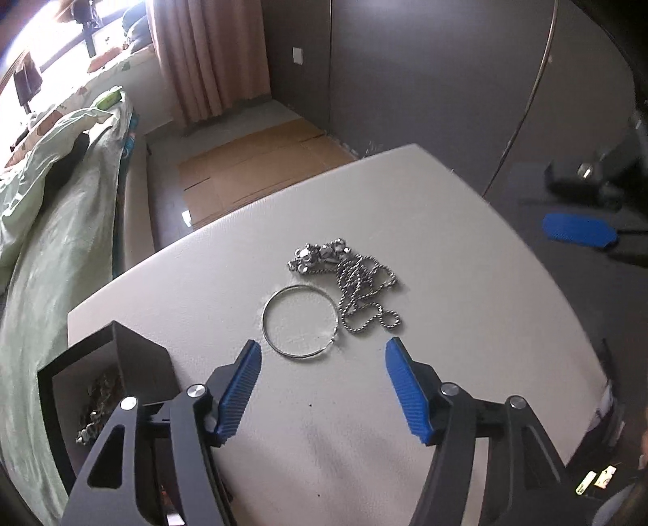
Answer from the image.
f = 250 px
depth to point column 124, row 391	80 mm
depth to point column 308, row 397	137 mm
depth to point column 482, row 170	494 mm
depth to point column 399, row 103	599 mm
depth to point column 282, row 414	131 mm
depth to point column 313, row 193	216 mm
